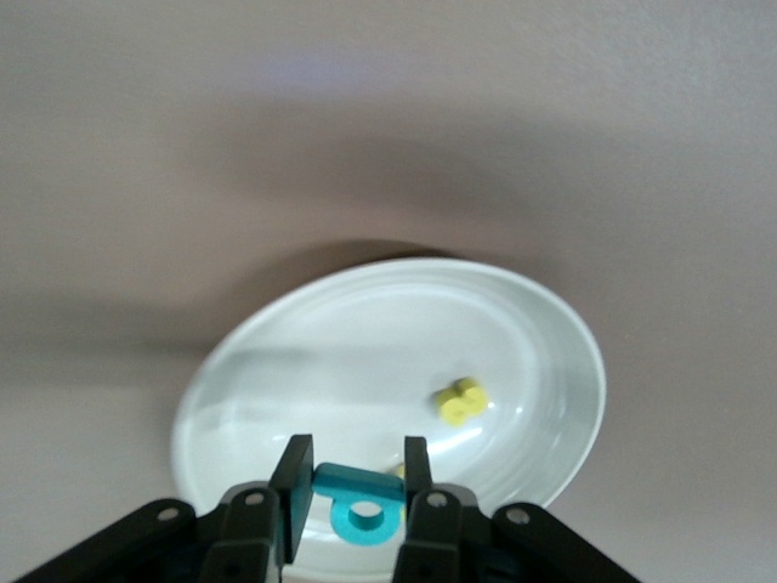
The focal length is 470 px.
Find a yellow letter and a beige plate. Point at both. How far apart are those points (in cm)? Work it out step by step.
Yellow letter: pixel (463, 400), depth ≈ 23.1 cm
Beige plate: pixel (305, 364), depth ≈ 21.1 cm
Difference across the image ≈ 7.7 cm
Depth difference = 23.1 − 21.1 = 2.0 cm
Total distance = √(difference across the image² + depth difference²) = √(7.7² + 2.0²) = 8.0 cm
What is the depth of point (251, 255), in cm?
18.6
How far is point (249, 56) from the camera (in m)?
0.154
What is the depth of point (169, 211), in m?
0.173
